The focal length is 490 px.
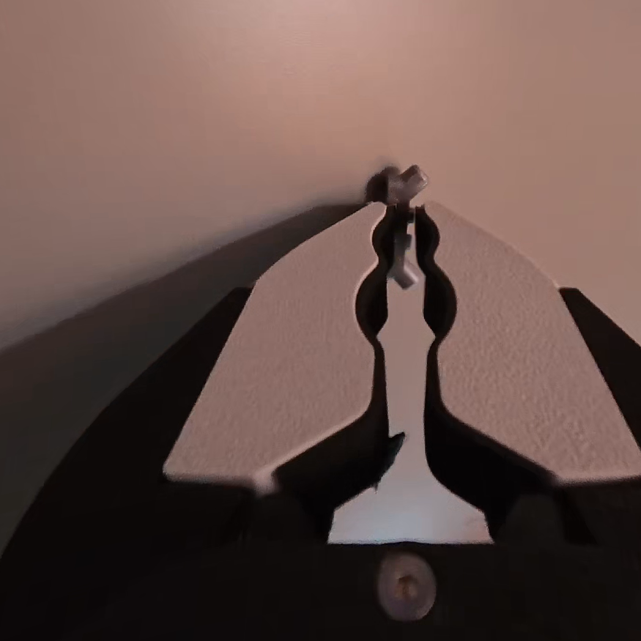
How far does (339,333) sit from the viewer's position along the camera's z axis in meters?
0.087

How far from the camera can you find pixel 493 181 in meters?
0.161

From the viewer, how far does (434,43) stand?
4.97 inches

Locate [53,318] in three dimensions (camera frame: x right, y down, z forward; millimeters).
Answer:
(-53, -2, 115)

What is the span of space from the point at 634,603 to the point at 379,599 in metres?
0.025

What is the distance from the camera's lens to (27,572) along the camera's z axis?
2.60 inches

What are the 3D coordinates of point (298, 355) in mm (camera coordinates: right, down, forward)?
(-2, 5, 85)

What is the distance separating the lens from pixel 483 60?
137 millimetres

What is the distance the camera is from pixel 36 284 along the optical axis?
11.0 centimetres

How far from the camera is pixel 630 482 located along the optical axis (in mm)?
61

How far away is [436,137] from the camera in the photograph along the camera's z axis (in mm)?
141

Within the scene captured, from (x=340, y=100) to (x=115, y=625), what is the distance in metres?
0.110

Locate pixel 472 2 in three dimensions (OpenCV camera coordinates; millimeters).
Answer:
(45, -94, 126)

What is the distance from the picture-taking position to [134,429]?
0.256 ft
